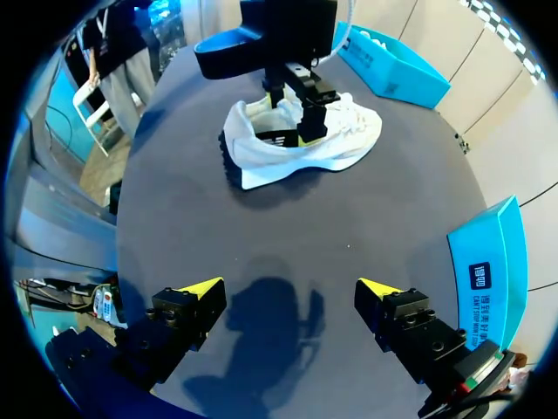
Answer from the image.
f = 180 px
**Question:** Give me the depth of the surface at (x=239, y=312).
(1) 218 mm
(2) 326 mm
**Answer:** (1)

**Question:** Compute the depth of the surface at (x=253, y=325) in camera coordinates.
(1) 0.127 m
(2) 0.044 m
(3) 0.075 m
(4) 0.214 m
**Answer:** (4)

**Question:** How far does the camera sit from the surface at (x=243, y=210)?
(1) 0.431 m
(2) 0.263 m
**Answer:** (2)

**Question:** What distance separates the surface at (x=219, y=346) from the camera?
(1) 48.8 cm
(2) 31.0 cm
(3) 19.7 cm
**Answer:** (3)

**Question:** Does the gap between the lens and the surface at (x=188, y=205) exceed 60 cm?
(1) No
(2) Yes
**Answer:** (1)

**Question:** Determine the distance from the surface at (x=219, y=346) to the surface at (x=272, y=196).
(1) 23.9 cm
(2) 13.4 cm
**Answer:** (1)

